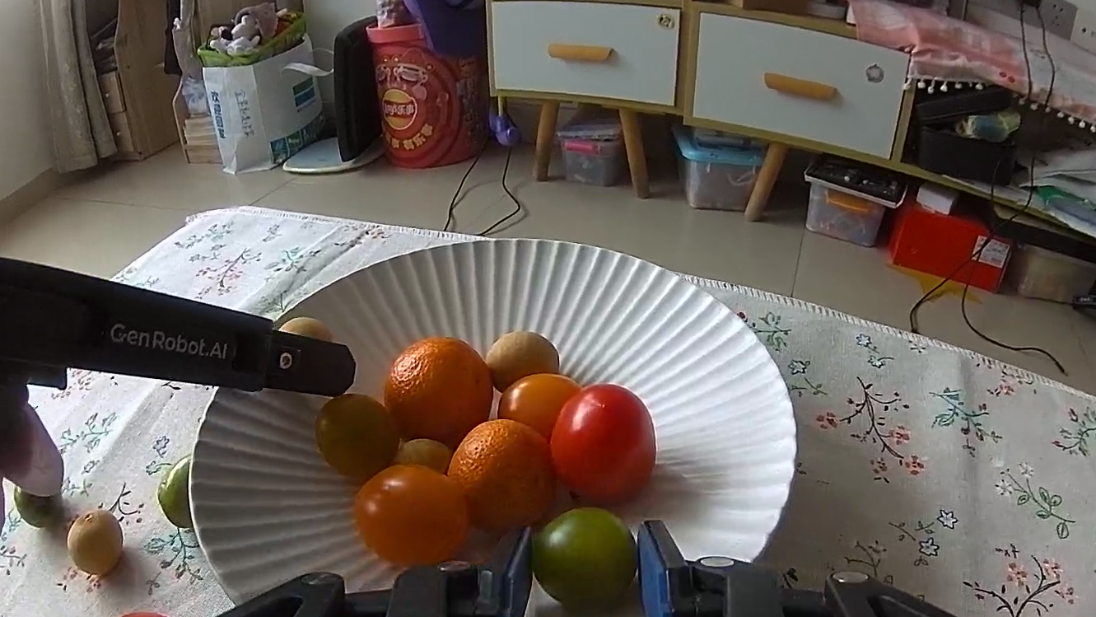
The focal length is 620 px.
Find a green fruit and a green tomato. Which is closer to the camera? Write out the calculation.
Green fruit: pixel (175, 489), depth ≈ 19.8 cm
Green tomato: pixel (585, 555), depth ≈ 13.2 cm
Depths: 13.2 < 19.8
Closer to the camera: green tomato
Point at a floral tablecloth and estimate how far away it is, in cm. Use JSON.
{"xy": [1000, 496], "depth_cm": 21.9}
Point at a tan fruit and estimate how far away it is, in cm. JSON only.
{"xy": [94, 539], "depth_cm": 17.9}
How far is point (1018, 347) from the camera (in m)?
0.832
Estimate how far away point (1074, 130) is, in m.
0.730
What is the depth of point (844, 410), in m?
0.261
